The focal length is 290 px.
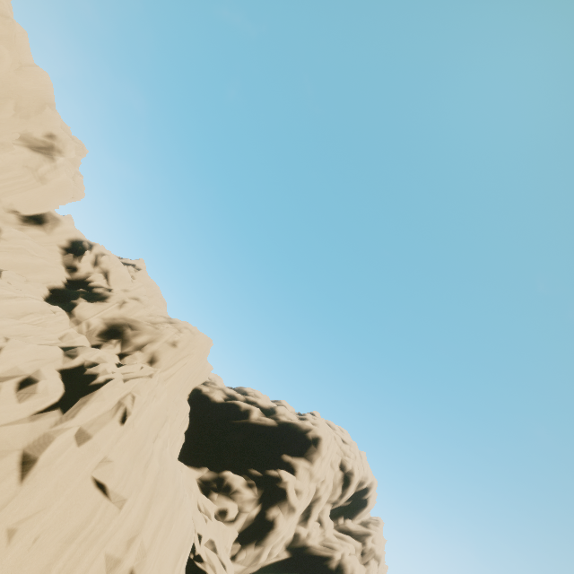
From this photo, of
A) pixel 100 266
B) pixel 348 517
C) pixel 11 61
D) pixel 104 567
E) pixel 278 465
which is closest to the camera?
pixel 104 567

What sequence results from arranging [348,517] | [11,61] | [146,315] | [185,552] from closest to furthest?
[185,552] → [11,61] → [146,315] → [348,517]

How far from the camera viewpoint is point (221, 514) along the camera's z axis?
2270 cm

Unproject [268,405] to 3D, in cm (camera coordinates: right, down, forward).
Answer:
(-213, 1375, 3322)

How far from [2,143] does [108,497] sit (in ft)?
89.5

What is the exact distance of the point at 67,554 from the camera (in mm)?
10023

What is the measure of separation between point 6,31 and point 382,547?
5596 centimetres

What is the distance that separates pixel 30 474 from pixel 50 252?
81.4ft

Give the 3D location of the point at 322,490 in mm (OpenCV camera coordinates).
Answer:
(3763, 21577, 30484)

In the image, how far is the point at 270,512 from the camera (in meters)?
25.0

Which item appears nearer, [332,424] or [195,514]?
[195,514]

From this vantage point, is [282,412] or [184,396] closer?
[184,396]

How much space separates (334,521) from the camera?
3431cm

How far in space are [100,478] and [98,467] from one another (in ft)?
1.36

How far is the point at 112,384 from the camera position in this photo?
49.8 ft

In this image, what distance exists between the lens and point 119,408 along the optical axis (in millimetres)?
14289

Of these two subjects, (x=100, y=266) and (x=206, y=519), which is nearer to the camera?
(x=206, y=519)

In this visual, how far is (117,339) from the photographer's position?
2133 centimetres

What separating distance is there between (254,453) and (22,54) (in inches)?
1405

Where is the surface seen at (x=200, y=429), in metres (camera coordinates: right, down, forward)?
(-8.68, 14.26, 28.78)

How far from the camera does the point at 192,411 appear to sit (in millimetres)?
30438

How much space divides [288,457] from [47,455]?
2296 cm

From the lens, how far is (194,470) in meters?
24.2
